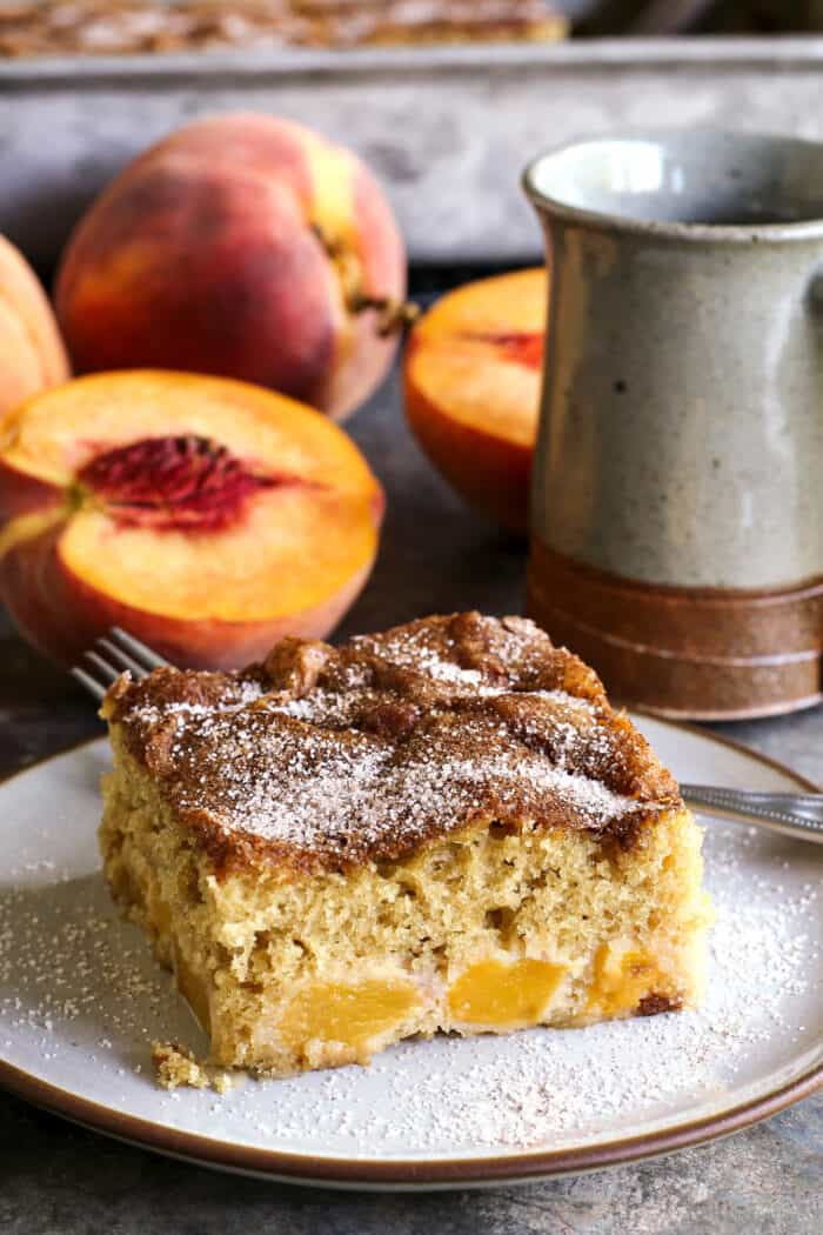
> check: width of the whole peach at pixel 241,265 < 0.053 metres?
No
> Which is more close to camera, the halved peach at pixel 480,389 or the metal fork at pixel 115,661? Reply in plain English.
Weighing the halved peach at pixel 480,389 against the metal fork at pixel 115,661 for camera distance, the nearer is the metal fork.
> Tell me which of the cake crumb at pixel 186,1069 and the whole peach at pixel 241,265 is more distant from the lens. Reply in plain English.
As for the cake crumb at pixel 186,1069 and the whole peach at pixel 241,265, the farther away is the whole peach.
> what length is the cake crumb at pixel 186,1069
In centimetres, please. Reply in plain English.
A ruler laid along the cake crumb at pixel 186,1069 would read about 1.2 centimetres.
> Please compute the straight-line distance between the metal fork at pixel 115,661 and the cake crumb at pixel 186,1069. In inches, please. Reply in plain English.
The Euclidean distance from the metal fork at pixel 115,661 to the cake crumb at pixel 186,1069 measures 4.0 inches.
